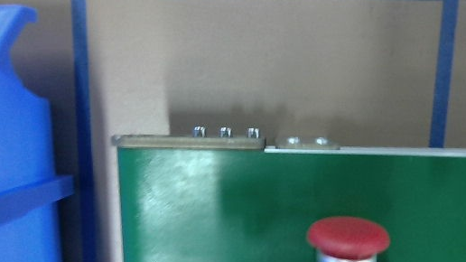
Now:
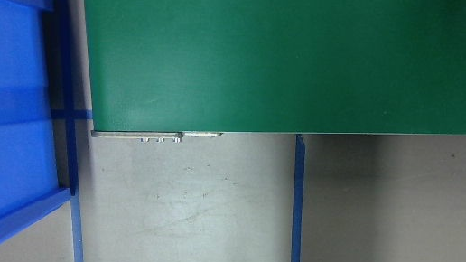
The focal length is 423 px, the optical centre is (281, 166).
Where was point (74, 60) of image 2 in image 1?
[100, 256]
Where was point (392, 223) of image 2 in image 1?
out of view
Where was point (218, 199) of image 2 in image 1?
out of view
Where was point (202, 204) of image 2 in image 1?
out of view
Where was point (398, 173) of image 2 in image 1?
out of view
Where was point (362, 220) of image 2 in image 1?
out of view
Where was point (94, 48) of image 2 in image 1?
out of view
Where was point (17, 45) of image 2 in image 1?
out of view
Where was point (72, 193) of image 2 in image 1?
out of view
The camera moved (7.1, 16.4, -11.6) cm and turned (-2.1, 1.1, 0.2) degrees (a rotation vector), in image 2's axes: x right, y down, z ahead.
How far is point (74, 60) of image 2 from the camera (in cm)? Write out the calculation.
Match in image 1: (100, 256)
Lens distortion: small
With the camera's turn undone = (100, 256) rotated by (2.1, -1.1, -0.2) degrees = (92, 241)
Shift in y = 241 - 60 = 181 px
Pixels from centre = 241 - 166 = 75 px
Depth = (focal length * move down - pixels from centre * move ahead) / shift = (423 * 16.4 - 75 * (-11.6)) / 181 = (6937.2 - (-870)) / 181 = 7807.2 / 181 = 43.1 cm
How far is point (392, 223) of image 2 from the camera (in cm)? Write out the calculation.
Match in image 1: out of view, so can't triangulate
Depth ≈ 46.8 cm
